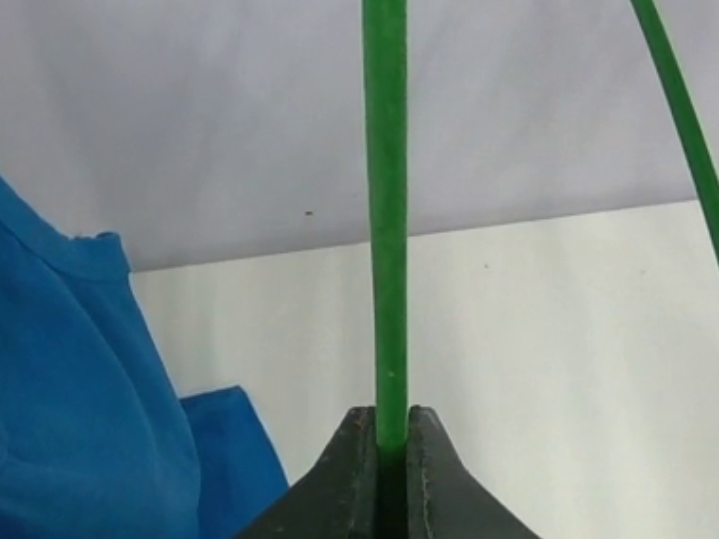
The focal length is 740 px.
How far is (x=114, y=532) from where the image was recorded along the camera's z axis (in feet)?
1.10

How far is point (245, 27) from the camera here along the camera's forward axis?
0.54 metres

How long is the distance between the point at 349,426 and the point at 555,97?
0.53 metres

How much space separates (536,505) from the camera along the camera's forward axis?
546 millimetres

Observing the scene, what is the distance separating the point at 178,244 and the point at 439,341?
267 millimetres

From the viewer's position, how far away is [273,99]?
591 mm

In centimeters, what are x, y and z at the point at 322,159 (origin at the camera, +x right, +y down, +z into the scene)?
(-3.1, -9.3, 64.5)

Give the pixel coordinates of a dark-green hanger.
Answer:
(383, 161)

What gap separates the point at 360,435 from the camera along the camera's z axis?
0.12 metres

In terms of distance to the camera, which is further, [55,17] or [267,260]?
[267,260]

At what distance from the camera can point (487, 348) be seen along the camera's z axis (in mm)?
633

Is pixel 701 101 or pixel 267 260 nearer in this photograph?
pixel 701 101

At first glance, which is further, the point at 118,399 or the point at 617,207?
the point at 617,207

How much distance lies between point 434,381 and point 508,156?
207 millimetres

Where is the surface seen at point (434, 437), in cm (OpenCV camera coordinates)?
(1.2, 2.8, 12.1)

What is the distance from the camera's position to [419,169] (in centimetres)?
65.7

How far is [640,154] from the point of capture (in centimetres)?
66.2

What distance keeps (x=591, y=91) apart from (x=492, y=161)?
0.332 feet
